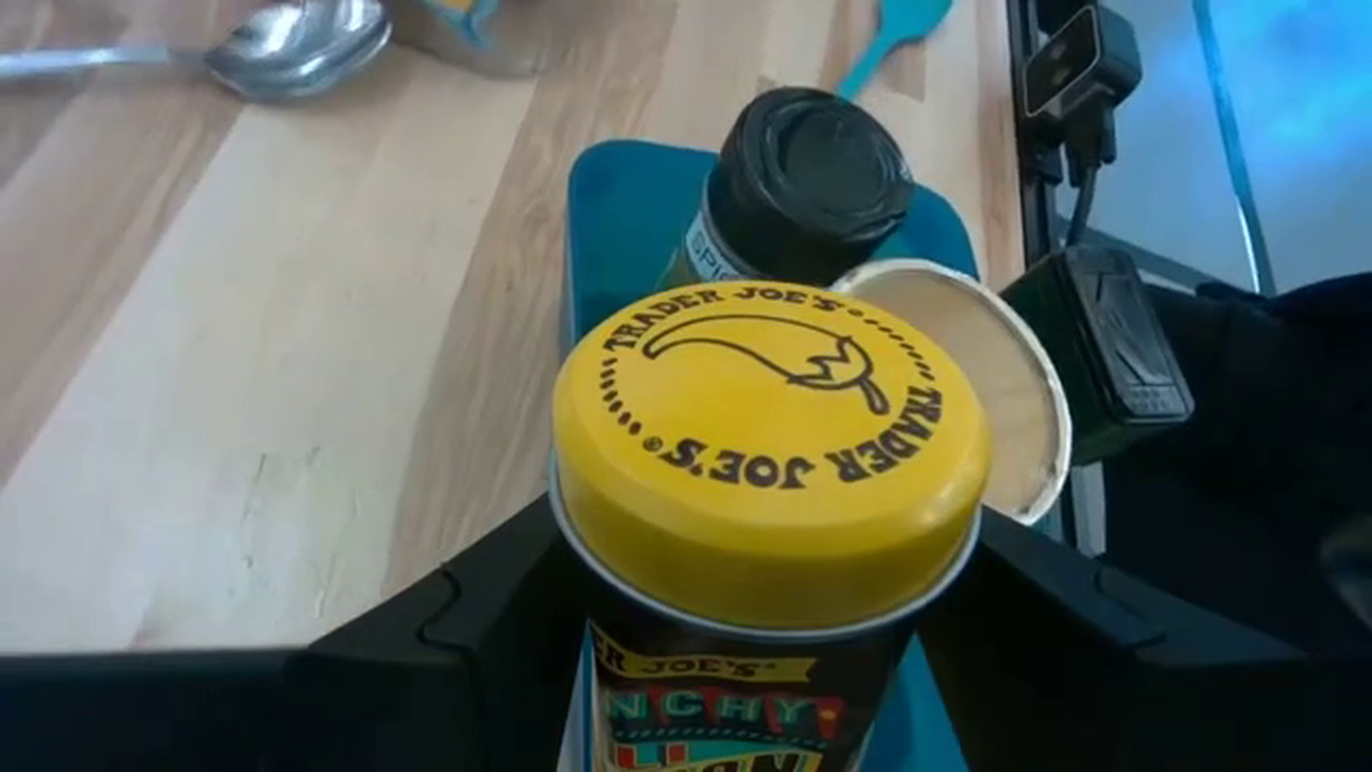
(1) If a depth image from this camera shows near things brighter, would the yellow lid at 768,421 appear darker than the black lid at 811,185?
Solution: No
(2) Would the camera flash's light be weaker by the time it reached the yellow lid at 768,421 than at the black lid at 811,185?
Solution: No
